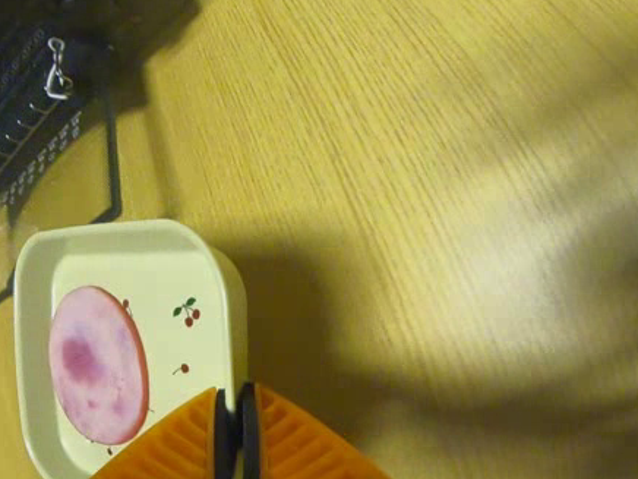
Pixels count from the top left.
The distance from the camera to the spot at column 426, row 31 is 7.6 inches.
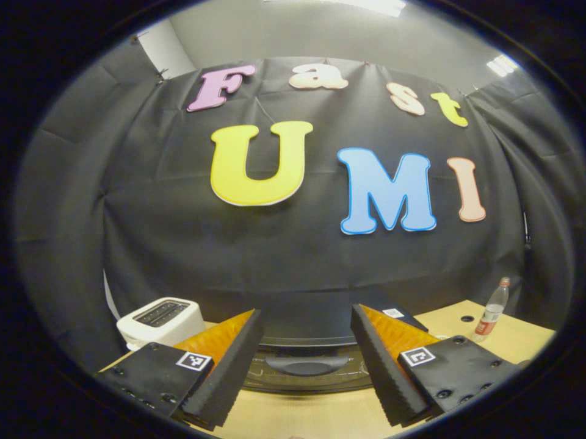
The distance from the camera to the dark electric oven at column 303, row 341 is 9.4 inches.
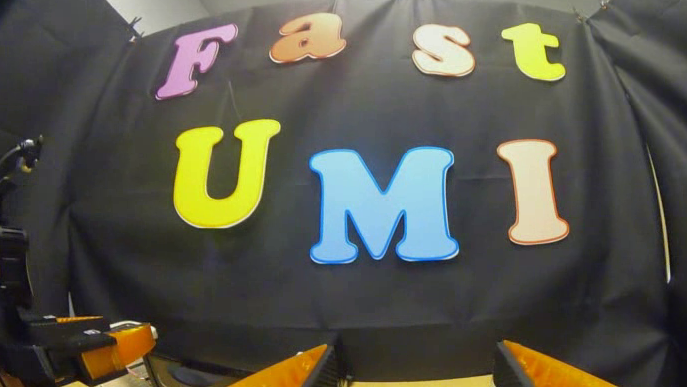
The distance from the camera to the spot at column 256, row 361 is 25.5 inches.
